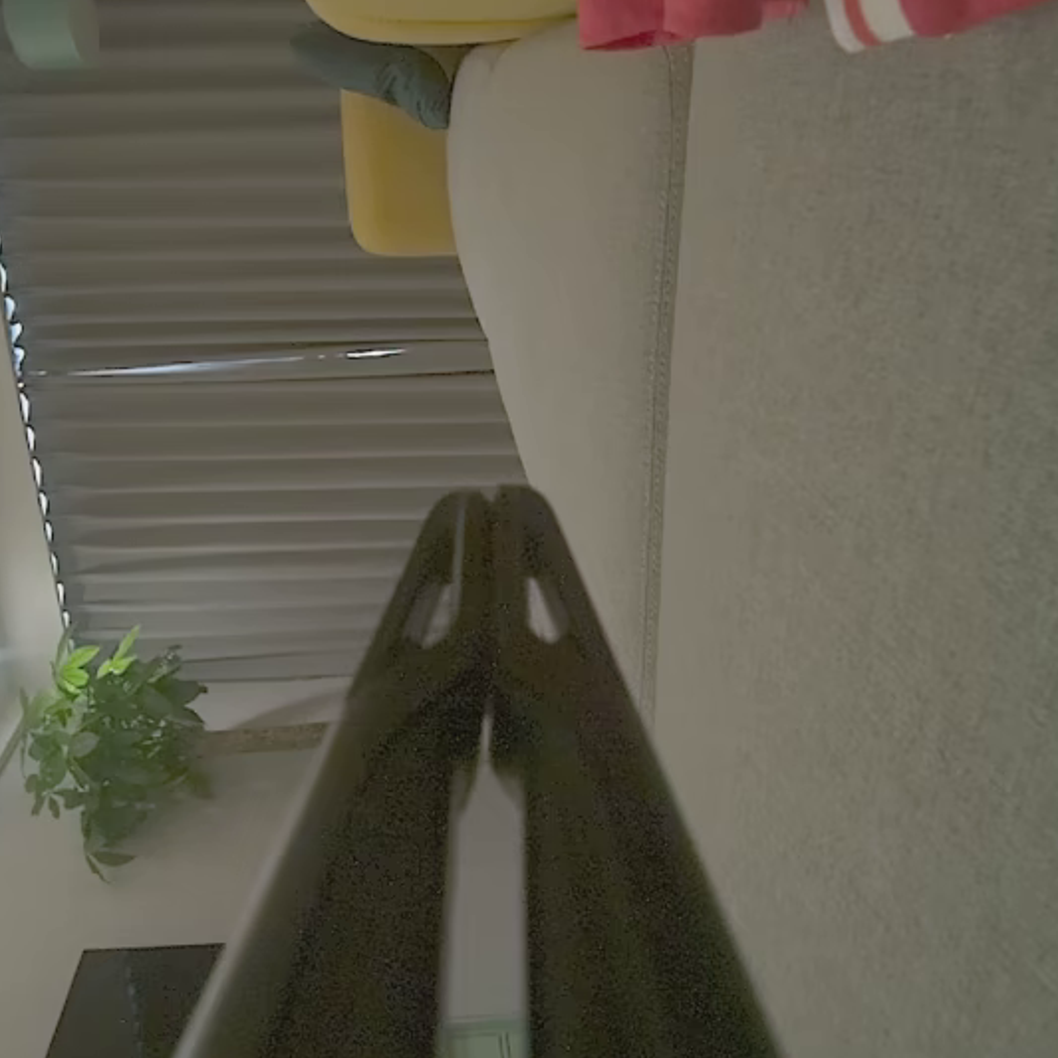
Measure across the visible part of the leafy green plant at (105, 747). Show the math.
Physical size ≈ 73.6 cm
Edges: (34, 809), (184, 679)
Apparent size = √((184 − 34)² + (809 − 679)²) = 198 px
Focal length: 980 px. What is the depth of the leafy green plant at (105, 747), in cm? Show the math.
Depth = focal length × physical size ÷ apparent size = 980 × 73.6 ÷ 198 = 364.3 cm
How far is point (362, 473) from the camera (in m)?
4.176
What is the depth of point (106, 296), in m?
3.826
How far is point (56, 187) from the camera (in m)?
3.663
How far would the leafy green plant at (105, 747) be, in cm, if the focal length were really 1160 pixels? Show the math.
Depth = focal length × physical size ÷ apparent size = 1160 × 73.6 ÷ 198 = 431.2 cm
